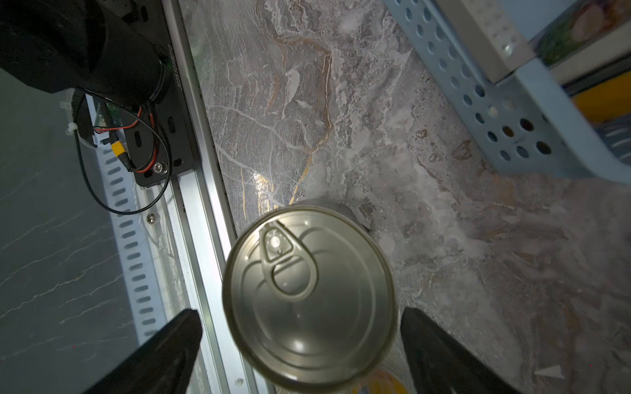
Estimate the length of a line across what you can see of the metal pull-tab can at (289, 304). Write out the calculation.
Actual span ≈ 7.3 cm
Edges: (226, 320), (392, 279)
Span in pixels = √((392 − 226)² + (320 − 279)²) = 171 px
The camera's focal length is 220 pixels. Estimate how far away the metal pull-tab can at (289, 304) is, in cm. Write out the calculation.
Depth = focal length × actual span ÷ span in pixels = 220 × 7.3 ÷ 171 = 9.4 cm
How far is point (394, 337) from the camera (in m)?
0.09
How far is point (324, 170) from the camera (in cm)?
19.6
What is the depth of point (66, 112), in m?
0.25
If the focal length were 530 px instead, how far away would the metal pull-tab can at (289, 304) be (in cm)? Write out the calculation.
Depth = focal length × actual span ÷ span in pixels = 530 × 7.3 ÷ 171 = 22.6 cm
